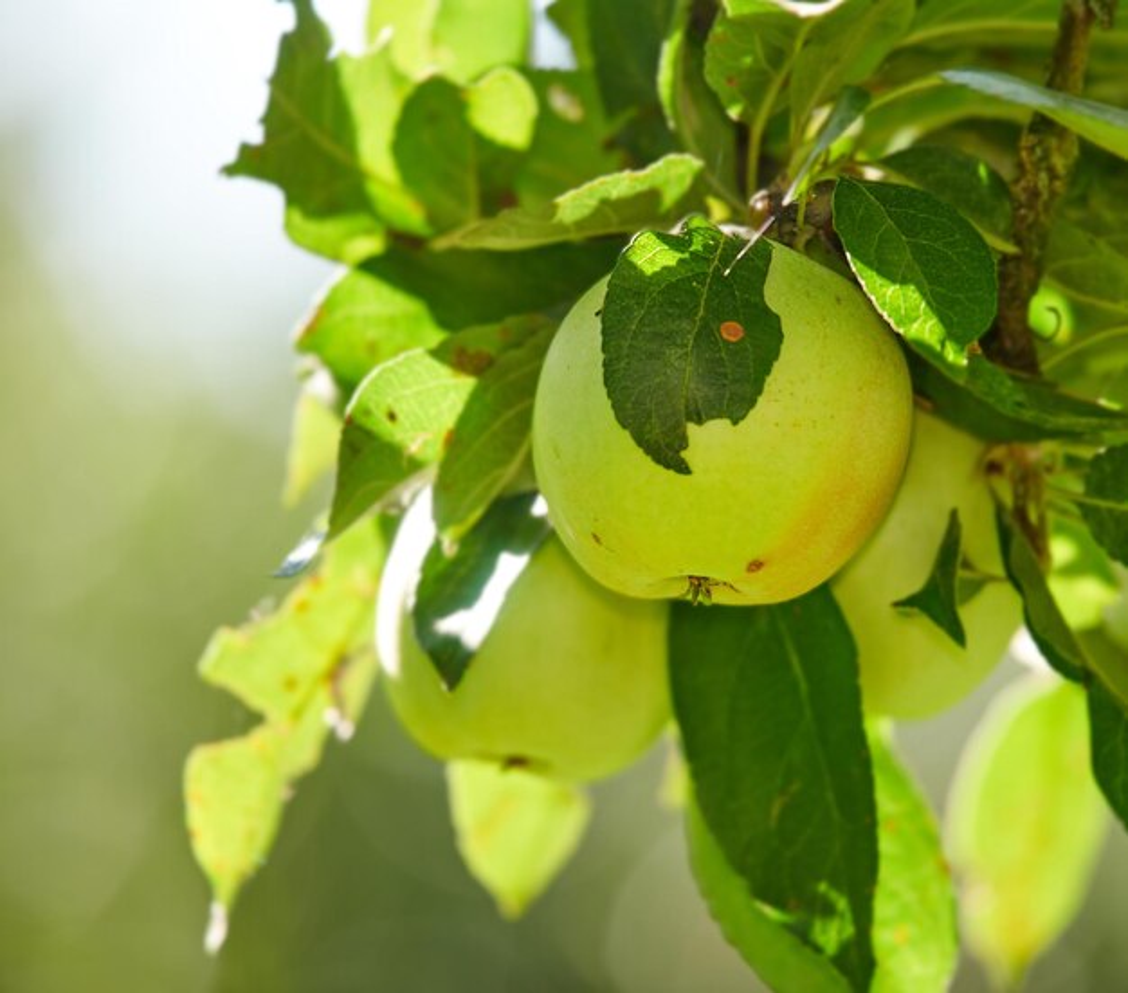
### Quick one: depth of the yellowing leaf seen at column 514, row 829?
62.9 centimeters

### Range to the green leaf seen at column 292, row 700?
57.0 centimeters

### I'm trying to tell which is farther from the camera, the spot at column 799, row 844 or the glossy leaf seen at column 687, row 336.
the spot at column 799, row 844

### Figure out the depth difference between the dark green leaf seen at column 438, row 301 and the closer large green apple seen at column 739, row 469
9.3 centimeters

### Which is the more faraway one, the spot at column 431, row 17 or the spot at column 667, row 384?
the spot at column 431, row 17

### Find the depth of the spot at column 1103, row 44.
49.4 centimeters

